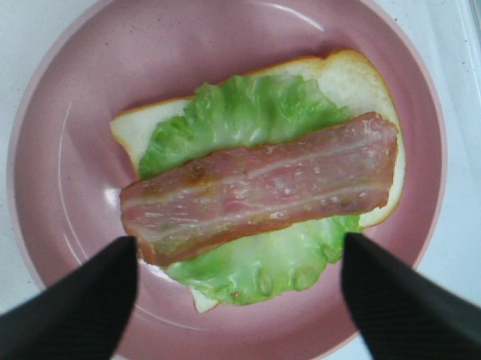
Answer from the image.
- If a robot used the lettuce @ 248,112's position as its estimate of where the bread slice @ 349,80 is, which way would that estimate be off in the image, right or left?
- Left.
- A crop window is centered on the lettuce @ 248,112. To re-center it on the bread slice @ 349,80, which way should it slide, left or right?
- Right.
